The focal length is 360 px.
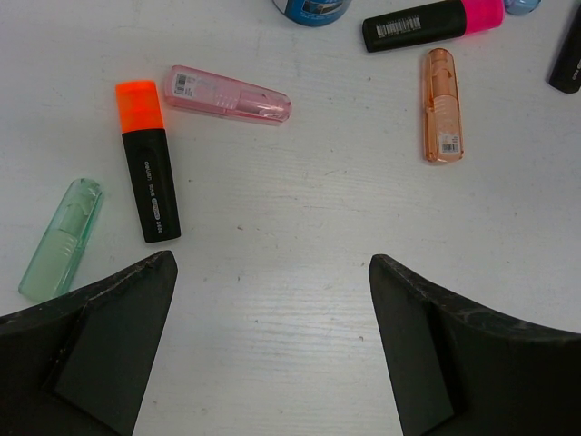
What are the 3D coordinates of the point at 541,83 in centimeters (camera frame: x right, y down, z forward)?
(20.8, -11.1, 28.4)

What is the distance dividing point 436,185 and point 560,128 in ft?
0.392

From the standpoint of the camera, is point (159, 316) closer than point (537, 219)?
Yes

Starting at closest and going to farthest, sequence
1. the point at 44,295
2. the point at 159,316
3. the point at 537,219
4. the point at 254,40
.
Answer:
1. the point at 159,316
2. the point at 44,295
3. the point at 254,40
4. the point at 537,219

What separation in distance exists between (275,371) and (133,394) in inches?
6.29

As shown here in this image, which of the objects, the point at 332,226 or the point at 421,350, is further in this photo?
the point at 332,226

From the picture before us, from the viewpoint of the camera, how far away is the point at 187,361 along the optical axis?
0.814ft

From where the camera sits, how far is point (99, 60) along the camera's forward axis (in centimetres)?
23.8

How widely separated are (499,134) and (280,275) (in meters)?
0.205

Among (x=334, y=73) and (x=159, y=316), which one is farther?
(x=334, y=73)

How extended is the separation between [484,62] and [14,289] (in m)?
0.378

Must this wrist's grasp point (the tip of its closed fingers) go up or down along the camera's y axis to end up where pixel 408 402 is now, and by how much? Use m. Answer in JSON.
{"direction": "down", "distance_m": 0.036}

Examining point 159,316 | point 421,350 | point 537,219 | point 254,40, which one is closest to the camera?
point 421,350

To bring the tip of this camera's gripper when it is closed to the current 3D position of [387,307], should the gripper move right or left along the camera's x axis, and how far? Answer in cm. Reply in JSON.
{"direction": "right", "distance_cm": 4.2}

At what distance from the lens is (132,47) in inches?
9.49

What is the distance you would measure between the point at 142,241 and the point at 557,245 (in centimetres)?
32.3

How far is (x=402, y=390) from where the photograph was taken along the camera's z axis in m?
0.109

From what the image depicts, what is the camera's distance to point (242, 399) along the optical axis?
9.99 inches

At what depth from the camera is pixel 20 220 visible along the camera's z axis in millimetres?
233

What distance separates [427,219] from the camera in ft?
0.891

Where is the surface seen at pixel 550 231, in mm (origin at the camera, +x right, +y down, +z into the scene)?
(217, 8, 286)

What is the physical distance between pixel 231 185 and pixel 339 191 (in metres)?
0.078

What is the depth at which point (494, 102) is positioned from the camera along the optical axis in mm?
278

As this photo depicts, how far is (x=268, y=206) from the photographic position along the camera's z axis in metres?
0.255

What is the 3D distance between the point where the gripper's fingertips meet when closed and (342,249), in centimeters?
12.3

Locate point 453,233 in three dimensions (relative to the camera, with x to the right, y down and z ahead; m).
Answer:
(0.132, 0.010, 0.275)

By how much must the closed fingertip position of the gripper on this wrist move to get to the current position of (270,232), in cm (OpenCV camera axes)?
(-0.4, -0.9, 10.6)
